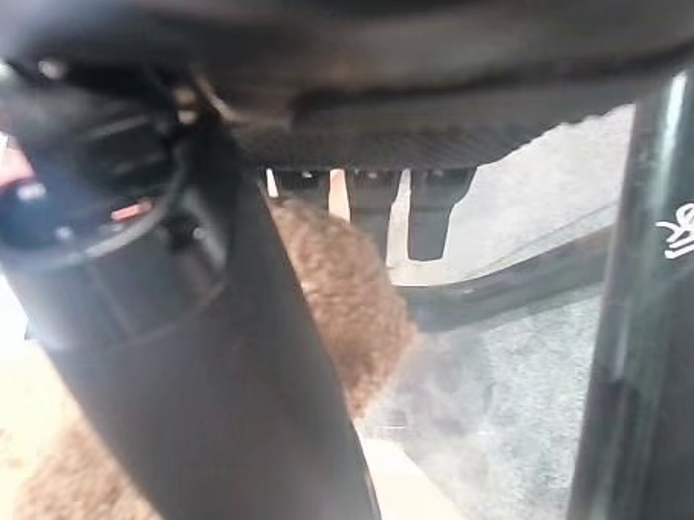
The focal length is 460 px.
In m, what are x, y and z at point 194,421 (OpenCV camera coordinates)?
(-0.021, 0.022, 0.061)

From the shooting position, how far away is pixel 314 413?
0.07 m

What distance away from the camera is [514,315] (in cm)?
79.7

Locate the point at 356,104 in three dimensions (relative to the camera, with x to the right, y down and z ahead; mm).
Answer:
(1, -18, 56)

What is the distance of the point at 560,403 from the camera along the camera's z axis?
0.69m

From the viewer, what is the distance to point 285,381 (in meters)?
0.07

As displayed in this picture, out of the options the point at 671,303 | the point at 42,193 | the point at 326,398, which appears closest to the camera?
the point at 42,193

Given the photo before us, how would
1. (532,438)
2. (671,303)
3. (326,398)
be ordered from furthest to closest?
1. (532,438)
2. (671,303)
3. (326,398)

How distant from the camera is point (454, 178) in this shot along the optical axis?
10.8cm

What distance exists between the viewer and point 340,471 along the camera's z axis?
0.251 ft

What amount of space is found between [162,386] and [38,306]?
0.02m

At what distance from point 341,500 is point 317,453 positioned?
0.045 ft

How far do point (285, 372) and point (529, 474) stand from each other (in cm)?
79.5

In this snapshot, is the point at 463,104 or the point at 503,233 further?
the point at 503,233

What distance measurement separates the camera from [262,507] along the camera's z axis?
0.234ft

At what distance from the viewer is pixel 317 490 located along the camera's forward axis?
2.91 inches

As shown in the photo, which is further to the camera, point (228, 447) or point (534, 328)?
point (534, 328)

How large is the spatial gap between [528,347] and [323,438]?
76.2 cm

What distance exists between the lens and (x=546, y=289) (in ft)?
2.39

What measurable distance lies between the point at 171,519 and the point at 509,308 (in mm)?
801

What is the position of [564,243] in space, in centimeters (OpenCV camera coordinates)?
(33.1, -2.2, 71.6)

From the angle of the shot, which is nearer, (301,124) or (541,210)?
(301,124)
